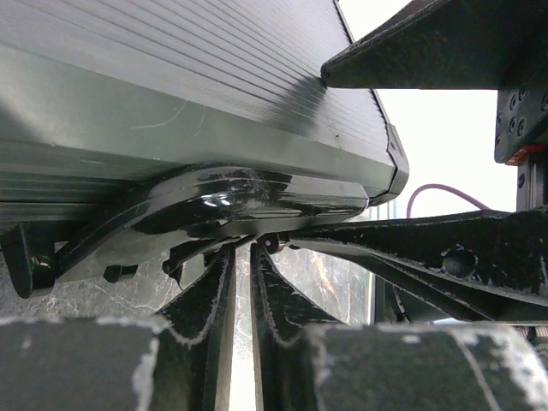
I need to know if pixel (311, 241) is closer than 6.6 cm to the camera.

no

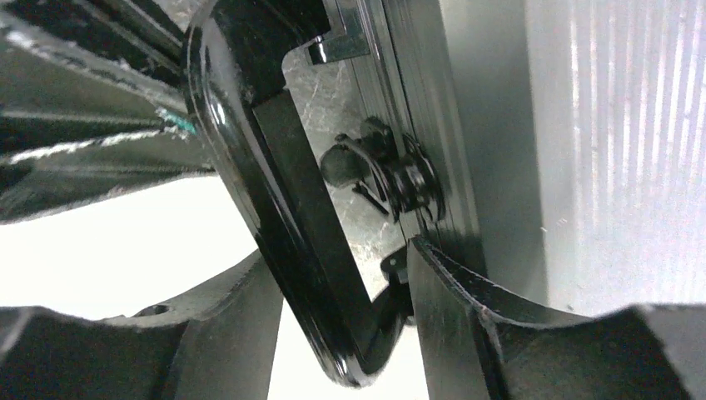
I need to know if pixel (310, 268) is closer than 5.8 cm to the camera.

no

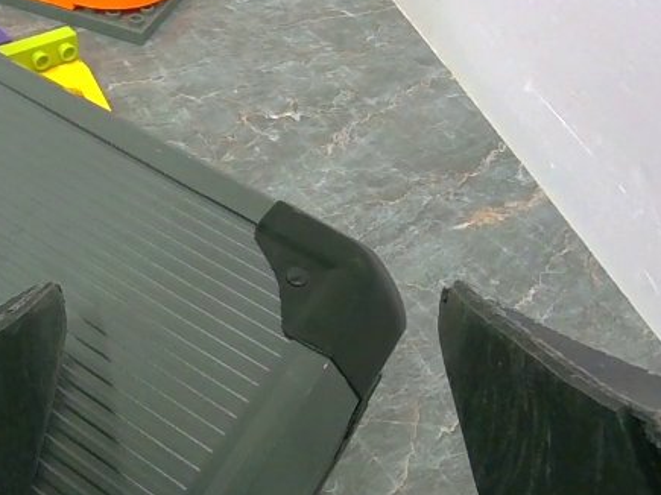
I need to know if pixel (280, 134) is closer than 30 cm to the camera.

no

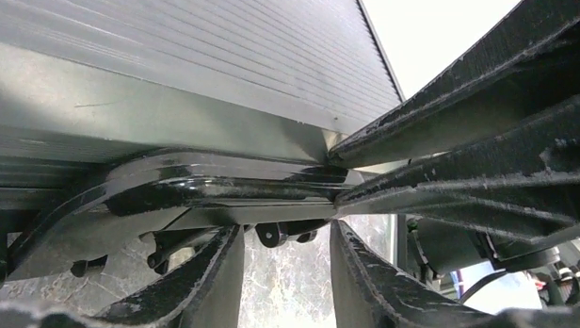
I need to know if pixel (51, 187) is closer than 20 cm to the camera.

yes

